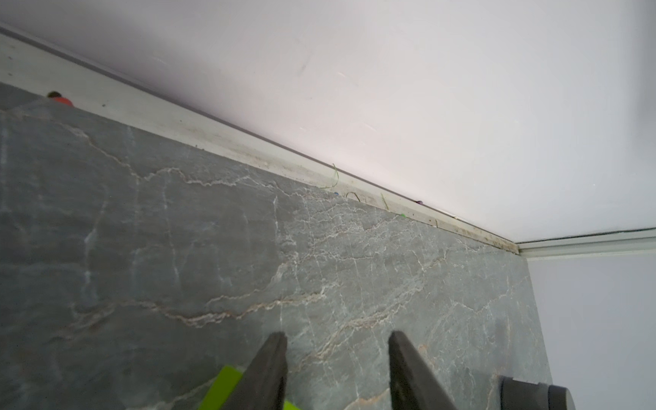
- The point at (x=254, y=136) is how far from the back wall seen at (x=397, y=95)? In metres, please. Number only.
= 0.086
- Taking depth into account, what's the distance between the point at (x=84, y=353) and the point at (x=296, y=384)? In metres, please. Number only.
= 0.088
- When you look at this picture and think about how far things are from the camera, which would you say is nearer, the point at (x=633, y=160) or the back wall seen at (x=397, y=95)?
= back wall seen at (x=397, y=95)
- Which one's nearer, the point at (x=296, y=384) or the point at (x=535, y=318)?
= point at (x=296, y=384)
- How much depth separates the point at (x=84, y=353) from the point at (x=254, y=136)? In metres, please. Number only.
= 0.070
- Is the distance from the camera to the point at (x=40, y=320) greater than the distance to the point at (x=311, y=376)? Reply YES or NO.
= NO
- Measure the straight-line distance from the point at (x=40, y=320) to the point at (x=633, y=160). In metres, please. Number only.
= 0.397
